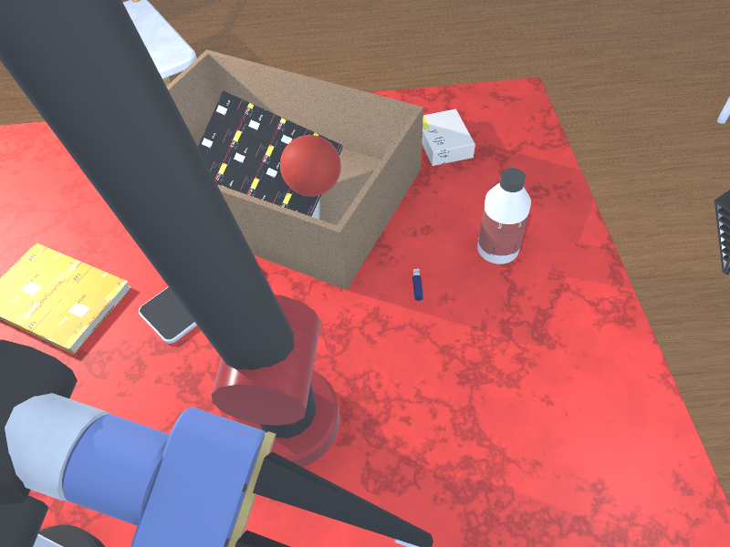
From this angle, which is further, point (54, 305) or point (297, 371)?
point (54, 305)

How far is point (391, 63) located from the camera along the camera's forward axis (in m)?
2.373

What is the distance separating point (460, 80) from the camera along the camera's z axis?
2.285 meters

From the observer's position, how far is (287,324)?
54.1 cm

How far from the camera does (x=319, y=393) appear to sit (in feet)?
2.241

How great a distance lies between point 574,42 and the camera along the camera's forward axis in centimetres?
240.5

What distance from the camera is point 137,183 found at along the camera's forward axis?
0.350 meters

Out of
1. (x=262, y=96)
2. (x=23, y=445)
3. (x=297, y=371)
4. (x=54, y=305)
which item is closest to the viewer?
(x=23, y=445)

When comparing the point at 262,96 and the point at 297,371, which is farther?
the point at 262,96

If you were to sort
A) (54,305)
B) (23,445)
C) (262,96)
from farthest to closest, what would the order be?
1. (262,96)
2. (54,305)
3. (23,445)

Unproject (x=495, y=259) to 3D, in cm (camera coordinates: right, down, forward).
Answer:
(18.1, -2.0, 82.1)

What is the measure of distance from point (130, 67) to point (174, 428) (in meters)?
0.215

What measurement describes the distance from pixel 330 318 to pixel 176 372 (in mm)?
206

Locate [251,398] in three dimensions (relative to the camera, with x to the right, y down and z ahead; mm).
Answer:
(-103, 114, 541)

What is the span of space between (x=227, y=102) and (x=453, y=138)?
0.351 m

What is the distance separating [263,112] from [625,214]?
1.377 metres

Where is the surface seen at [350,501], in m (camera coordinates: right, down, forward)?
(-0.009, 0.143, 0.373)

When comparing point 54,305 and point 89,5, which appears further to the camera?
point 54,305

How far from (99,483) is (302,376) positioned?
215 millimetres

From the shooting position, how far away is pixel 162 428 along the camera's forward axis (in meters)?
0.703

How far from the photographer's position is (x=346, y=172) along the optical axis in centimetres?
94.6

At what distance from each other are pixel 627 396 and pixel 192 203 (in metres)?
0.562

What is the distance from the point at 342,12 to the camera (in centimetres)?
261.8
